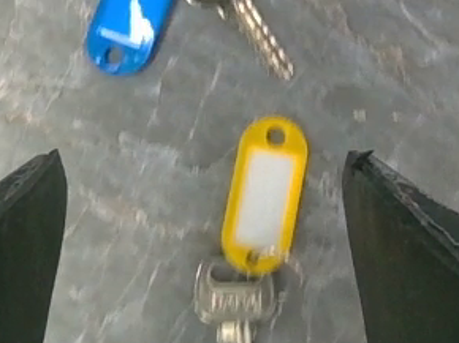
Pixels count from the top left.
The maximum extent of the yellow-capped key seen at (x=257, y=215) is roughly 5 cm.
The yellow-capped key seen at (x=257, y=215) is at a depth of 21 cm.
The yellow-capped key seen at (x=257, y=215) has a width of 2 cm.
